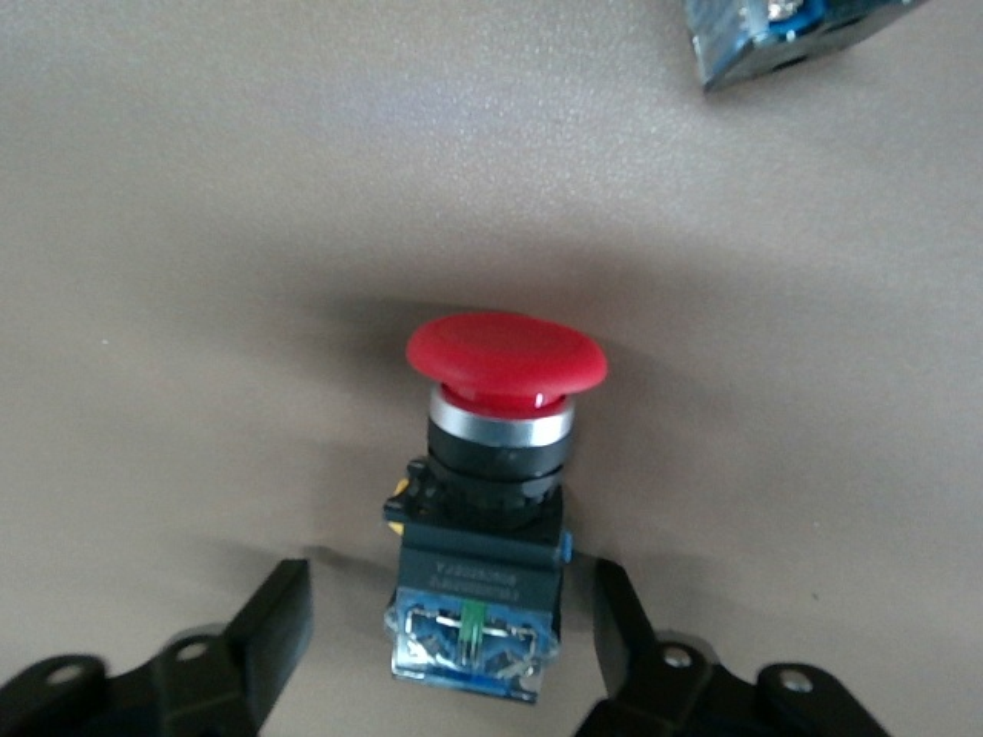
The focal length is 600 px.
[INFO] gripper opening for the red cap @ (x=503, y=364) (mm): 38
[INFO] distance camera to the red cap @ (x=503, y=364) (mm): 109
